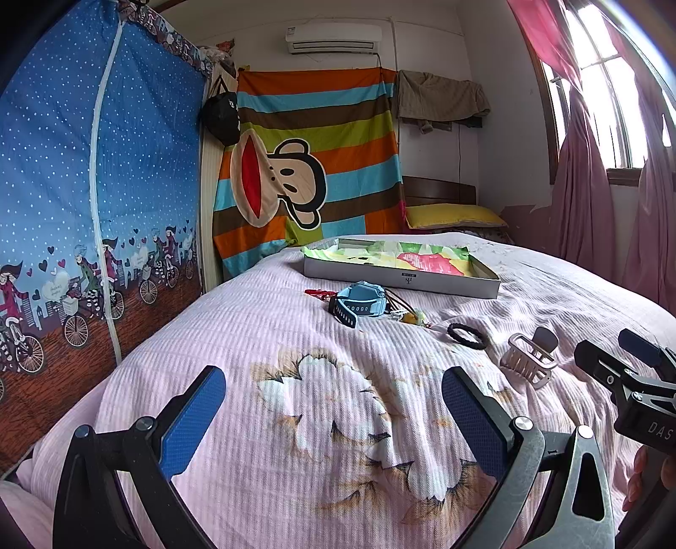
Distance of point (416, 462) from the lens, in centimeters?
13.7 centimeters
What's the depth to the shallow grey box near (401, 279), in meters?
0.407 meters
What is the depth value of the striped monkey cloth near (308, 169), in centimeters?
166.3 centimeters
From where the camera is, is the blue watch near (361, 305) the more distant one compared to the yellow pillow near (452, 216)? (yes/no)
no
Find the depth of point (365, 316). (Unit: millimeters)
320 millimeters
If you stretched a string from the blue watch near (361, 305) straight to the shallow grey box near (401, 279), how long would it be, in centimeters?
12.7 centimeters
